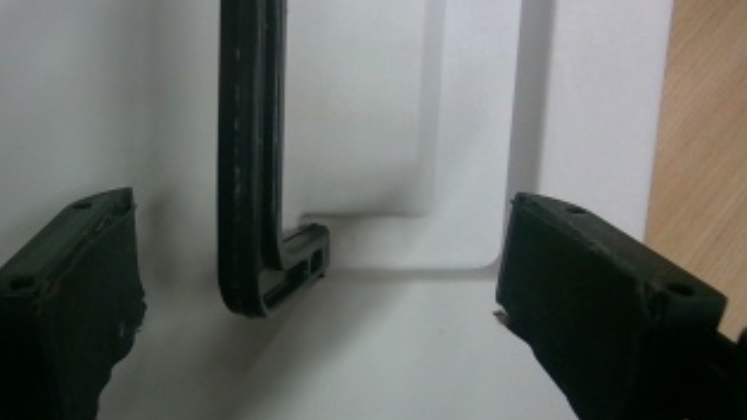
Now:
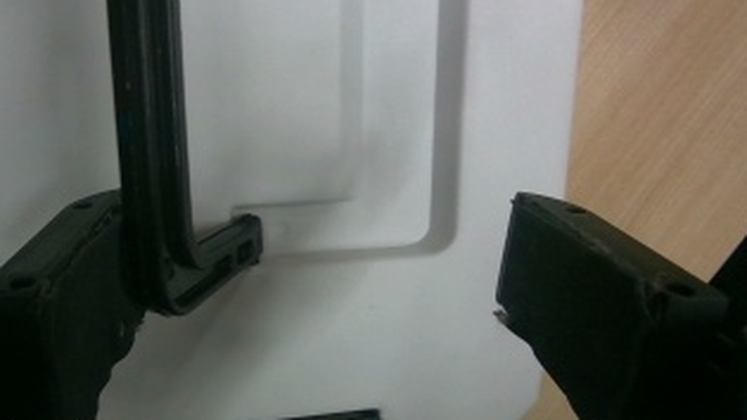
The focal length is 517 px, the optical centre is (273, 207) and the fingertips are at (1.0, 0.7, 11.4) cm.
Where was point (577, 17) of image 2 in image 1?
[663, 38]
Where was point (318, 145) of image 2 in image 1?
[394, 156]
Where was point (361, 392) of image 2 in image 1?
out of view
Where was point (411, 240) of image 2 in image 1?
[484, 263]
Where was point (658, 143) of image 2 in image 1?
[729, 180]
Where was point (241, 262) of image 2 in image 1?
[313, 271]
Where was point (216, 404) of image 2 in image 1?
out of view
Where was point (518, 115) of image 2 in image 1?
[599, 136]
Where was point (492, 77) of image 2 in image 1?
[574, 94]
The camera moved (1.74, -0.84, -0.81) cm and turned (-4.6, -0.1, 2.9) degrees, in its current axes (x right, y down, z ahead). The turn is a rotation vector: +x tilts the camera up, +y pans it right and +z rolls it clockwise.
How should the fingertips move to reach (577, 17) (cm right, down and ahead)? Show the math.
In image 1: (663, 38)
Lens distortion: small
With the camera's turn undone = (663, 38) rotated by (4.6, 0.1, -2.9) degrees = (666, -30)
Parallax in x = 666 - 577 = 89 px
Pixels from centre = 666 - 273 = 393 px
Depth = (focal length × move right - pixels from centre × move ahead) / parallax = (517 × 1.74 - 393 × (-0.81)) / 89 = (899.58 - (-318.33)) / 89 = 1217.91 / 89 = 13.7 cm
Right of the camera ≈ 8.2 cm
Down from the camera ≈ -5.1 cm
From the fingertips = (right, down, depth) - fingertips = (8.2, -5.1, 13.7) - (1.0, 0.7, 11.4) = (7.2, -5.8, 2.3) cm
If I closed now, would that point be between the fingertips? no
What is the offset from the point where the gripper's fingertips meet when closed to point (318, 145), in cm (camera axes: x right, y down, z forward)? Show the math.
In image 1: (394, 156)
Lens distortion: small
With the camera's turn undone = (394, 156) rotated by (4.6, 0.1, -2.9) degrees = (393, 107)
Parallax in x = 393 - 318 = 75 px
Pixels from centre = 393 - 273 = 120 px
Depth = (focal length × move right - pixels from centre × move ahead) / parallax = (517 × 1.74 - 120 × (-0.81)) / 75 = (899.58 - (-97.2)) / 75 = 996.78 / 75 = 13.3 cm
Right of the camera = (x - centre x) × depth / focal length = (318 - 273) × 13.3 / 517 = 1.2 cm
Down from the camera = (y - centre y) × depth / focal length = (145 - 207) × 13.3 / 517 = -1.6 cm
From the fingertips = (right, down, depth) - fingertips = (1.2, -1.6, 13.3) - (1.0, 0.7, 11.4) = (0.2, -2.3, 1.9) cm
If I closed now, would that point be between the fingertips? no
